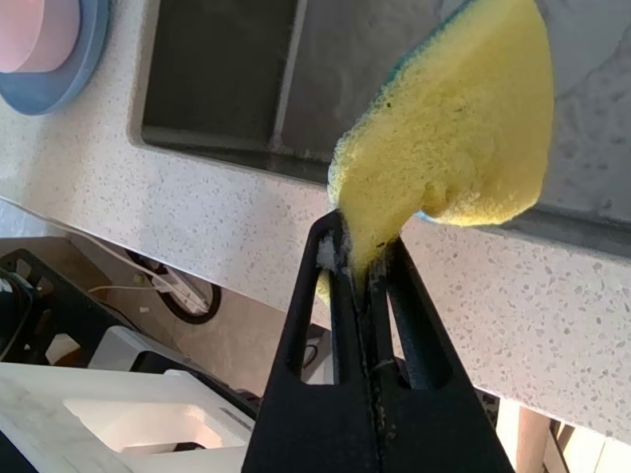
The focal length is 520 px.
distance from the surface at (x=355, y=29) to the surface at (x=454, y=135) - 20.0 inches
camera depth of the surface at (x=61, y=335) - 22.3 inches
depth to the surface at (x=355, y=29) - 23.5 inches
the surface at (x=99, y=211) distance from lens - 20.4 inches
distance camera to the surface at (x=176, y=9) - 20.5 inches
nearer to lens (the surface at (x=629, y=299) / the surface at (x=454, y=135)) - the surface at (x=454, y=135)
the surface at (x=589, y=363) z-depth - 11.6 inches
